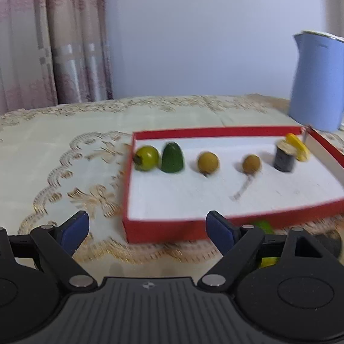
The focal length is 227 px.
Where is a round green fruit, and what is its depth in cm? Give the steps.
Position in the image: (147, 158)
Edge pixels: (146, 145), (146, 171)
Size in pixels = 171 − 145 = 26 px
True size ≈ 3.4 cm
Depth = focal length × true size / size in pixels = 227 × 3.4 / 26 = 29.7 cm
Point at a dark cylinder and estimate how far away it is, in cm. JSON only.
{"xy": [283, 158], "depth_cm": 28.0}
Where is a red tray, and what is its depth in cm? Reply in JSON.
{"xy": [159, 231], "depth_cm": 19.2}
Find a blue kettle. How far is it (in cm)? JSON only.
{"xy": [322, 80], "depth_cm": 37.8}
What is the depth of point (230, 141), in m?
0.354
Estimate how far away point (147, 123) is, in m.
0.465
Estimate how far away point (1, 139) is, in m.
0.448
